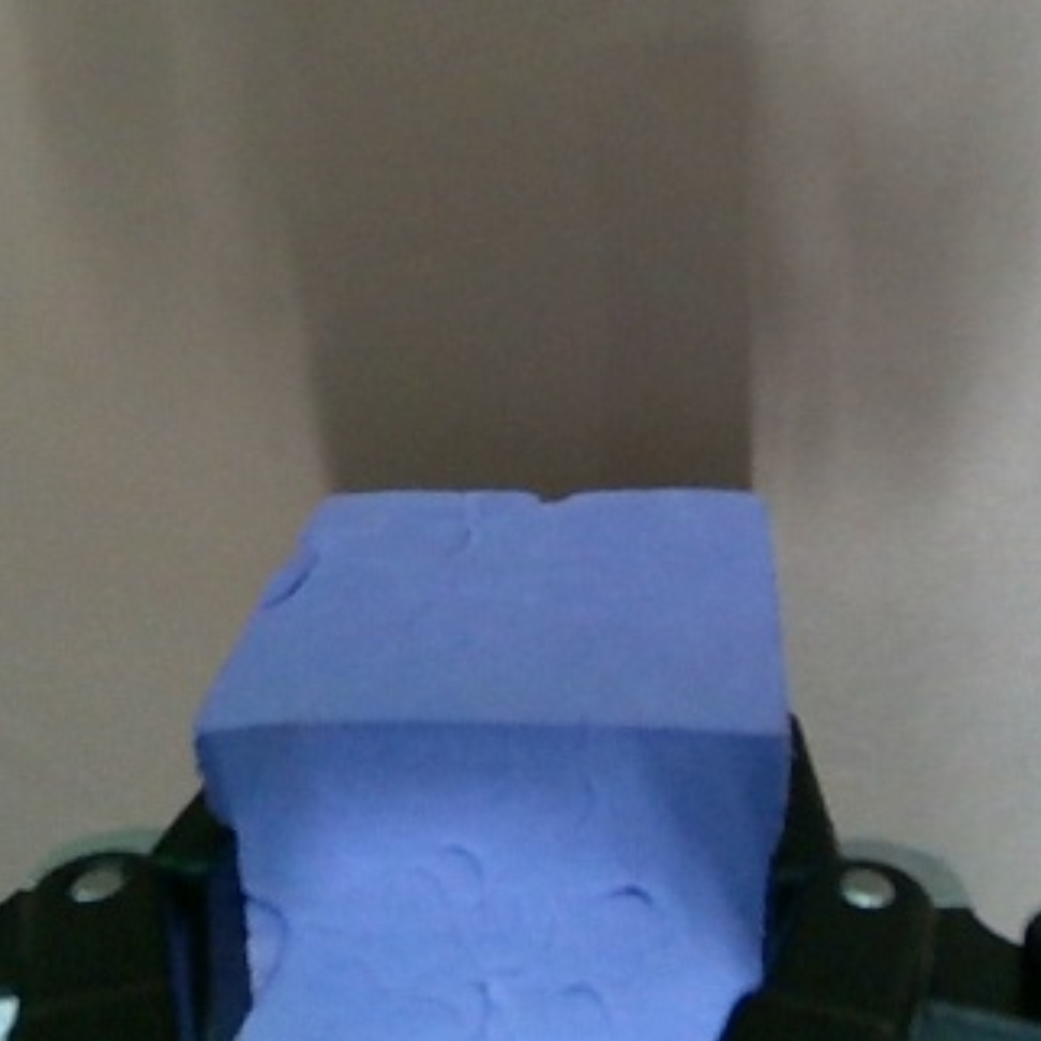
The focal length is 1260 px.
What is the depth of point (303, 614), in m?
0.136
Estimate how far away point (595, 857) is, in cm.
12.2
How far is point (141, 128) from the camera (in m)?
0.195
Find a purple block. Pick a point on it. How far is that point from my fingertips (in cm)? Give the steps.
Where the fingertips would meet: pixel (528, 813), depth ≈ 16.4 cm
Purple block: pixel (491, 744), depth ≈ 12.0 cm
Ahead = object depth − fingertip depth = 12.0 − 16.4 = -4.4 cm
Right of the fingertips ≈ -0.1 cm
Down from the fingertips ≈ -2.3 cm
Total distance = √(ahead² + right² + down²) = √((-4.4)² + (-0.1)² + (-2.3)²) = 5.0 cm
